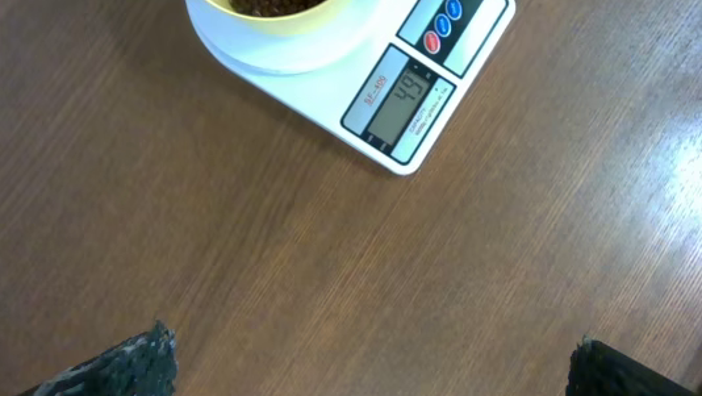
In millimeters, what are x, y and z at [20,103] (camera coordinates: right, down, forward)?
(-253, -72, 344)

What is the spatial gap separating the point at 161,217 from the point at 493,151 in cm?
24.8

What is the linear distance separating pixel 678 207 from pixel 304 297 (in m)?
0.275

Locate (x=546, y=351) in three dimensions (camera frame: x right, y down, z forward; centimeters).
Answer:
(13.6, 10.7, 28.6)

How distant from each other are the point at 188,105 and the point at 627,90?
32.5 cm

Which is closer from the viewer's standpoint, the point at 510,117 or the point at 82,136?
the point at 510,117

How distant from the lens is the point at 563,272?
29.0cm

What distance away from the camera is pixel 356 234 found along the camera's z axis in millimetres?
307

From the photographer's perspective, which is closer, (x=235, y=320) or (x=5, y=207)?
(x=235, y=320)

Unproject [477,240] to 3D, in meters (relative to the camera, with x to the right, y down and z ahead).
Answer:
(0.090, 0.030, 0.298)

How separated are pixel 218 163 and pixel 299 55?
100 millimetres

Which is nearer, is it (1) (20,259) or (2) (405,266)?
(2) (405,266)

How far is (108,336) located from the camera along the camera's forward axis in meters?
0.317

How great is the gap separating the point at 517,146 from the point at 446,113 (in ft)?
0.191

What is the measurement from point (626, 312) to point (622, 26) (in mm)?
208

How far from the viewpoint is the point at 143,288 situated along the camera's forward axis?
1.045ft

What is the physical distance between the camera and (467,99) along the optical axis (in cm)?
30.9

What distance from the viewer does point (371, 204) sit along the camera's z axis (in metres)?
0.308

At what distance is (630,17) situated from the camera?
304 mm

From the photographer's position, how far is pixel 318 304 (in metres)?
0.305

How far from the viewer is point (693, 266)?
11.08 inches
